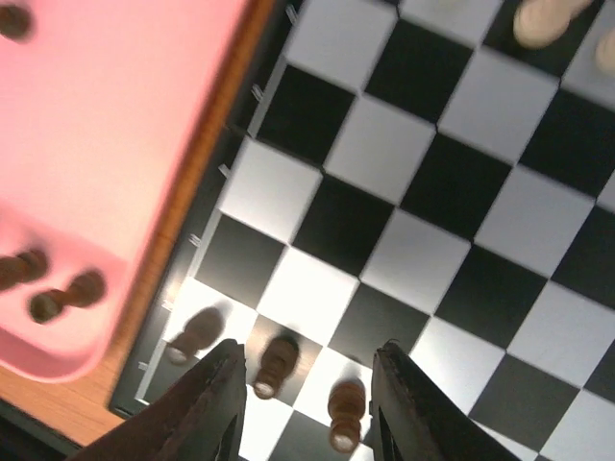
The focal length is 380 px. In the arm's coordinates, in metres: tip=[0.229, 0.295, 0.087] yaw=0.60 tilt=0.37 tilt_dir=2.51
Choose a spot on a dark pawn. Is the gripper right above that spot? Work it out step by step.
Dark pawn: pixel (202, 331)
Where the gripper would land: (331, 298)
Gap right in the picture ~ -0.050 m
Gap up in the picture ~ -0.012 m
Picture right, in the arm's axes = (cos(yaw), sin(yaw)) = (cos(0.60), sin(0.60)) = (0.825, 0.565)
Picture up, in the arm's axes = (-sin(yaw), cos(yaw)) = (-0.565, 0.825)
Move = gap right * picture right + gap up * picture up = -0.050 * (0.825, 0.565) + (-0.012) * (-0.565, 0.825) = (-0.034, -0.038) m
Goal = tip + move = (0.229, 0.295) + (-0.034, -0.038) = (0.195, 0.257) m
Distance to move = sqrt((-0.034)**2 + (-0.038)**2) = 0.051 m
Lined up (within 0.02 m)? 0.051 >= 0.02, so no
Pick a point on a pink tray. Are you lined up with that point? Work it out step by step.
Pink tray: pixel (108, 86)
Where the gripper would land: (331, 298)
Gap right in the picture ~ -0.103 m
Gap up in the picture ~ 0.090 m
Picture right, in the arm's axes = (cos(yaw), sin(yaw)) = (cos(0.60), sin(0.60)) = (0.825, 0.565)
Picture up, in the arm's axes = (-sin(yaw), cos(yaw)) = (-0.565, 0.825)
Move = gap right * picture right + gap up * picture up = -0.103 * (0.825, 0.565) + 0.090 * (-0.565, 0.825) = (-0.136, 0.016) m
Goal = tip + move = (0.229, 0.295) + (-0.136, 0.016) = (0.093, 0.311) m
Distance to move = sqrt((-0.136)**2 + 0.016**2) = 0.137 m
Lined up (within 0.02 m)? 0.137 >= 0.02, so no
